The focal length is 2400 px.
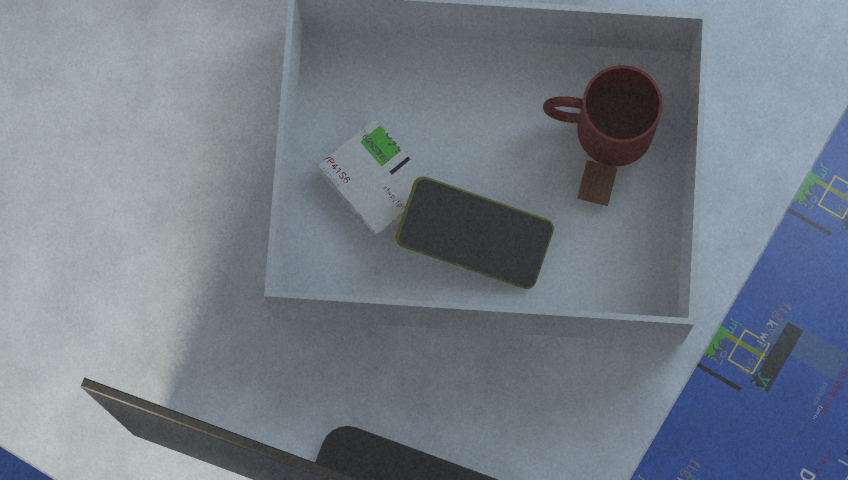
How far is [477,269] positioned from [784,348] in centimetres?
90.8

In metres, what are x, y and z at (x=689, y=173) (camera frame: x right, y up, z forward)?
(0.256, 0.064, 2.315)

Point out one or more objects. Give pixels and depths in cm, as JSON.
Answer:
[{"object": "box", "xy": [372, 177], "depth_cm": 234.3}, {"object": "block", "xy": [597, 183], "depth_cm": 234.8}]

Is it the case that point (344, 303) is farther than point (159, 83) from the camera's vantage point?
No

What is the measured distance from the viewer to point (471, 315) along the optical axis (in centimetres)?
225.6

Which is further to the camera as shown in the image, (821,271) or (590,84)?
(821,271)

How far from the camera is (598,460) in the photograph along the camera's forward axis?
231.7 cm

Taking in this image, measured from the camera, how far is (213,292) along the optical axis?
2.354 metres

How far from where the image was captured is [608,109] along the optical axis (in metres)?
2.379

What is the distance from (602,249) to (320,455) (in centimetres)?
34.2

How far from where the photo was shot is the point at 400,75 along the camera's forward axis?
2.392 metres

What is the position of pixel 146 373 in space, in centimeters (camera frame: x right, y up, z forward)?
(-27.0, -13.0, 233.8)

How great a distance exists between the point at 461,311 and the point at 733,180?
12.85 inches

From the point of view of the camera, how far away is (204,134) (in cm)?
238.5

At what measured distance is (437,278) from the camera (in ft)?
7.713

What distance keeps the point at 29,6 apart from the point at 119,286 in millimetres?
303

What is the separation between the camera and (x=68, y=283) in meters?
2.357
